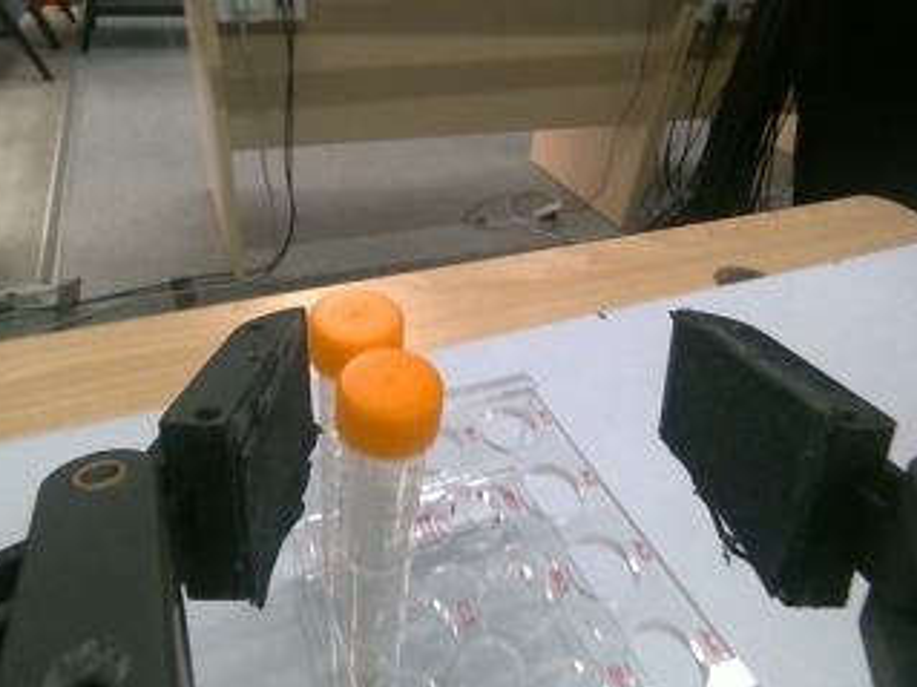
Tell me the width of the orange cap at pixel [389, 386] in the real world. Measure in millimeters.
Approximately 19 millimeters.
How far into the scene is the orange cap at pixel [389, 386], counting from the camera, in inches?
4.6 inches from the camera.
